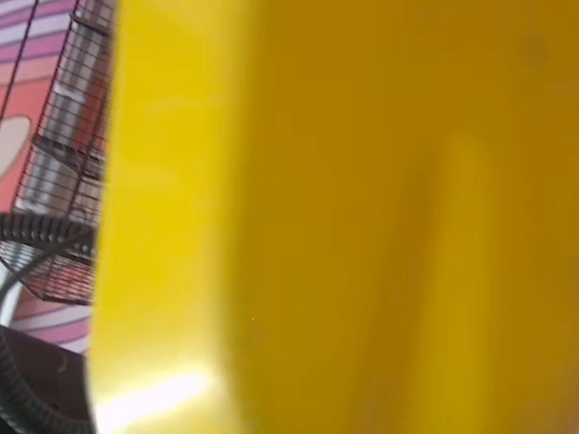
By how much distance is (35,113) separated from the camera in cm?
58.9

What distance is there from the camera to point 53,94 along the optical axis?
0.58 meters

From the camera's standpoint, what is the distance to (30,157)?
0.59 meters

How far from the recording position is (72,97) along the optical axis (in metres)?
0.58

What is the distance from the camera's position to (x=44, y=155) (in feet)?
1.92

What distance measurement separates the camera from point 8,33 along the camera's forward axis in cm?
57.0
